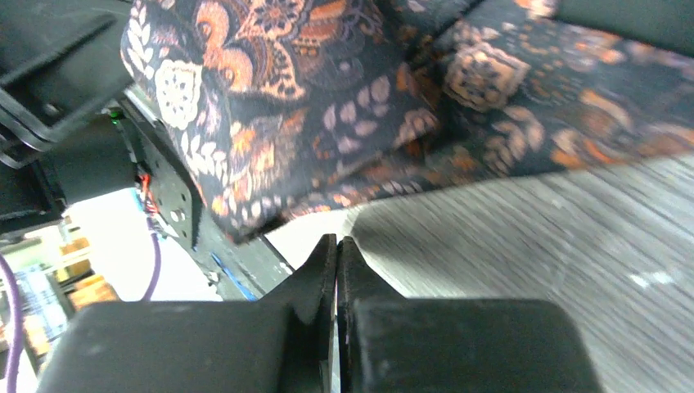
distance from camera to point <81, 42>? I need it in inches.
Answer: That's 5.5 in.
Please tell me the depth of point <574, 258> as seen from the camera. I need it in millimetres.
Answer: Approximately 92 mm.
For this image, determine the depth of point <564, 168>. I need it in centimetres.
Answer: About 8.5 cm from the camera.
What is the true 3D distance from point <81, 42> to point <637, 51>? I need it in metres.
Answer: roughly 0.182 m
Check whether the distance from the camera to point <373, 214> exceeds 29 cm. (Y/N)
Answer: N
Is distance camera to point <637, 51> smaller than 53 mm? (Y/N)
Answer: N
